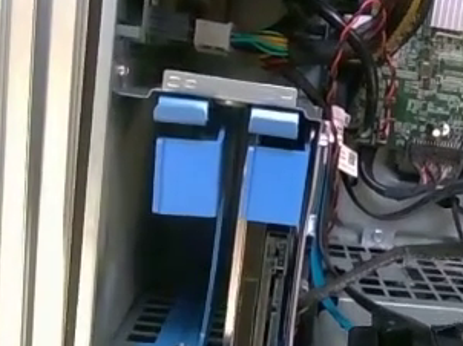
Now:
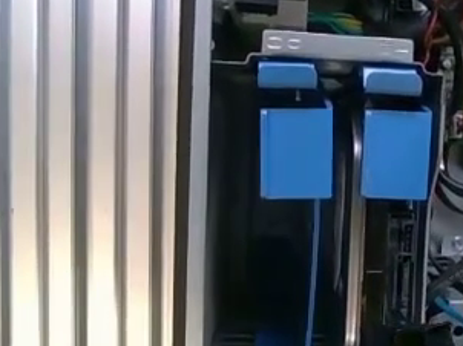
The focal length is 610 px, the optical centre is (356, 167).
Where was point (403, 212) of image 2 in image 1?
[281, 231]
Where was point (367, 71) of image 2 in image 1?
[253, 112]
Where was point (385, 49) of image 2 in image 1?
[271, 95]
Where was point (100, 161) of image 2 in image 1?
[52, 131]
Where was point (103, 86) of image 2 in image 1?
[59, 62]
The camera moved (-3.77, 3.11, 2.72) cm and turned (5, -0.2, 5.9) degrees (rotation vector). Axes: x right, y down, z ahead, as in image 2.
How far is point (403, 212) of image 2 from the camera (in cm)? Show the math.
Same point in image 1: (281, 231)
Lens distortion: small
With the camera's turn undone = (281, 231) rotated by (-5, 0.2, -5.9) degrees = (292, 293)
Parallax in x = 292 - 403 = -111 px
Pixels from centre = 292 - 356 = -64 px
Depth = (focal length * move right - pixels from centre * move ahead) / parallax = (610 * (-3.77) - (-64) * 2.72) / (-111) = (-2299.7 - (-174.08)) / (-111) = -2125.62 / (-111) = 19.1 cm
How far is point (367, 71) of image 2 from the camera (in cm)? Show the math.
Same point in image 1: (253, 112)
Lens distortion: small
With the camera's turn undone = (253, 112) rotated by (-5, 0.2, -5.9) degrees = (253, 176)
Parallax in x = 253 - 367 = -114 px
Pixels from centre = 253 - 356 = -103 px
Depth = (focal length * move right - pixels from centre * move ahead) / parallax = (610 * (-3.77) - (-103) * 2.72) / (-114) = (-2299.7 - (-280.16)) / (-114) = -2019.54 / (-114) = 17.7 cm
